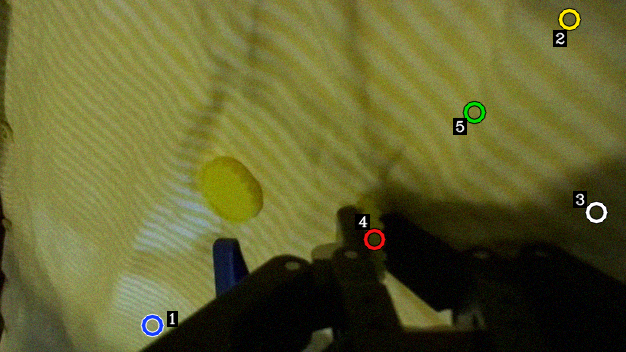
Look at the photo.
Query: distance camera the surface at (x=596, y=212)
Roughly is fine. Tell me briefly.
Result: The surface at (x=596, y=212) is at a depth of 11 centimeters.
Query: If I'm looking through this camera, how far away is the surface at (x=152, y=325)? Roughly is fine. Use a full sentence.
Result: The image puts the surface at (x=152, y=325) at a depth of 29 centimeters.
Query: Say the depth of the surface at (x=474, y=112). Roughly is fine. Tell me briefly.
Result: The surface at (x=474, y=112) sits 12 centimeters from the camera.
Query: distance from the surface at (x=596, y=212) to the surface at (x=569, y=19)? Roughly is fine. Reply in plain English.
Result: Straight-line distance, the surface at (x=596, y=212) to the surface at (x=569, y=19): 5 centimeters.
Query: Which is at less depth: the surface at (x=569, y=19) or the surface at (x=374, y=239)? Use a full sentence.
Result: Between the surface at (x=374, y=239) and the surface at (x=569, y=19), the nearer to the camera turns out to be the surface at (x=569, y=19).
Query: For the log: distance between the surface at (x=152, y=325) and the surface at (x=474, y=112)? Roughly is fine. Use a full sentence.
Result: The surface at (x=474, y=112) lies at a distance from the surface at (x=152, y=325) of about 27 centimeters.
